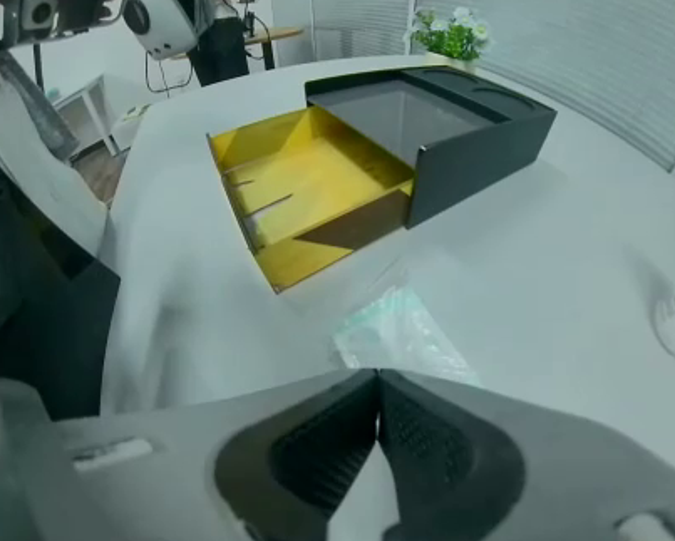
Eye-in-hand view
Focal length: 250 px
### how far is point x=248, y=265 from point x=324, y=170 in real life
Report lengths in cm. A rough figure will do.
13 centimetres or so.

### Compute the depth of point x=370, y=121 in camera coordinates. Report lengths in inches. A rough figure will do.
About 8 inches.

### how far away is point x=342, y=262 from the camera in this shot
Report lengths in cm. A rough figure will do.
Its depth is about 20 centimetres.

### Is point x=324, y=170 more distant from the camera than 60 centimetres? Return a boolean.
False

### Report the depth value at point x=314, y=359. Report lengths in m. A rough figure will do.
About 0.16 metres.

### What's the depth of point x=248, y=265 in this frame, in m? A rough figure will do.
The depth is 0.21 metres.

